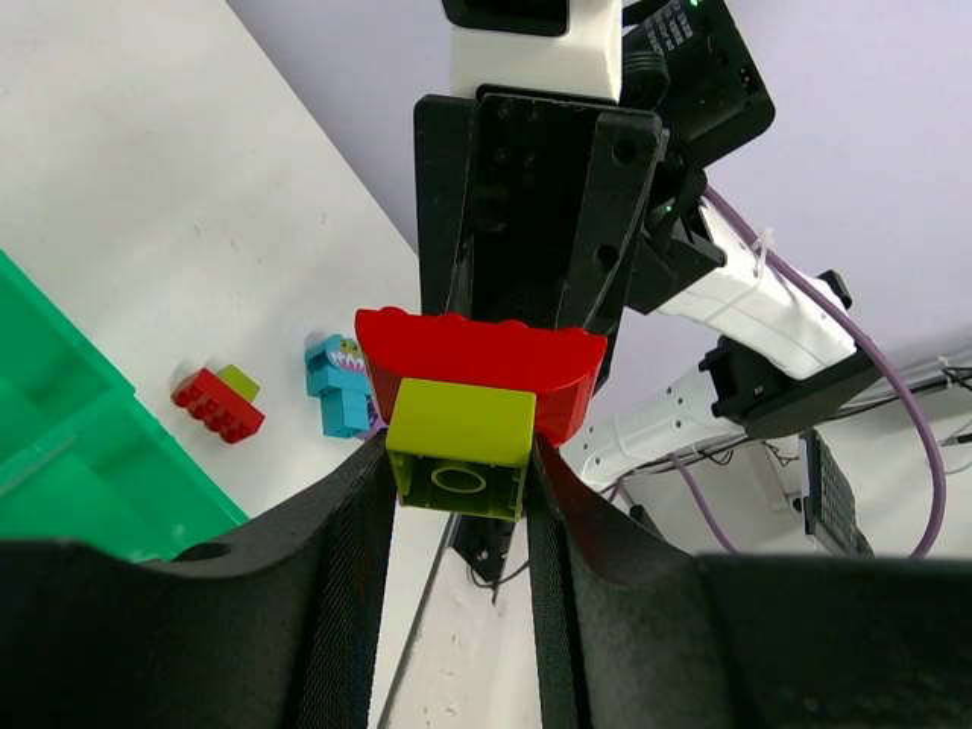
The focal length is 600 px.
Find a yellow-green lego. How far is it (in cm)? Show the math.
Position in the image: (460, 439)
Edge pixels: (388, 437), (529, 458)
Size in the image = sqrt((529 - 388)^2 + (458 - 437)^2) = 143 px
Real size ≈ 3.1 cm
Distance = focal length * real size / size in the image = 600 * 3.1 / 143 = 13.0 cm
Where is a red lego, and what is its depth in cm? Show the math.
Position in the image: (447, 348)
Edge pixels: (367, 364), (592, 389)
Size in the image = sqrt((592 - 367)^2 + (389 - 364)^2) = 226 px
Real size ≈ 5.5 cm
Distance = focal length * real size / size in the image = 600 * 5.5 / 226 = 14.6 cm
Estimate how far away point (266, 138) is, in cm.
66.2
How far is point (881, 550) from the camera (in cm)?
115.2
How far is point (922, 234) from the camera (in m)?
0.728
